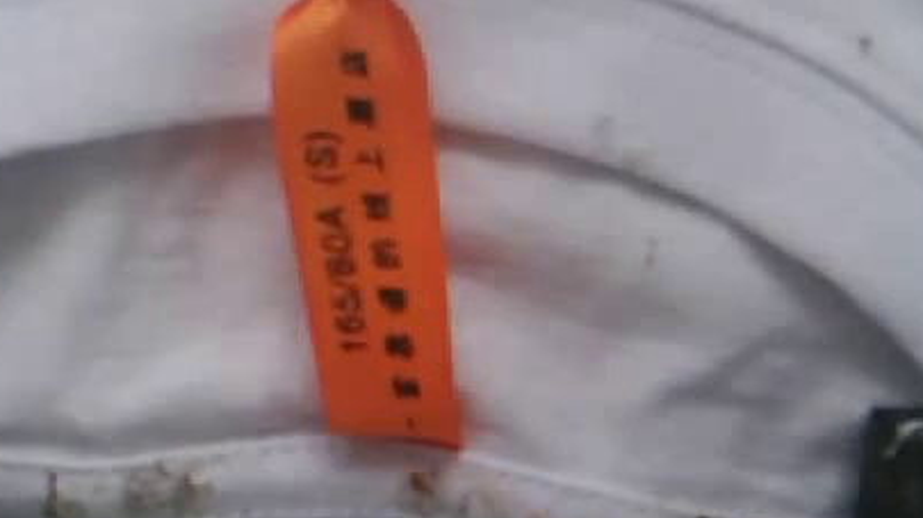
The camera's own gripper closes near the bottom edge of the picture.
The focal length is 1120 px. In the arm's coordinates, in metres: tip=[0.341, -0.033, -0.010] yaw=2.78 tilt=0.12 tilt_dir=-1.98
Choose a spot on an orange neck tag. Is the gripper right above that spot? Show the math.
Orange neck tag: pixel (349, 76)
Where the gripper would land: (413, 482)
Gap right in the picture ≈ -0.007 m
Gap up in the picture ≈ 0.046 m
Picture right, in the arm's axes = (cos(yaw), sin(yaw)) = (cos(2.78), sin(2.78)) = (-0.935, 0.354)
Picture up, in the arm's axes = (-sin(yaw), cos(yaw)) = (-0.354, -0.935)
Move = gap right · picture right + gap up · picture up = -0.007 · (-0.935, 0.354) + 0.046 · (-0.354, -0.935) = (-0.010, -0.045) m
Target = tip + move = (0.341, -0.033) + (-0.010, -0.045) = (0.331, -0.078) m
Distance to move = √((-0.010)² + (-0.045)²) = 0.046 m
Lined up (within 0.02 m)? 0.046 ≥ 0.02, so no
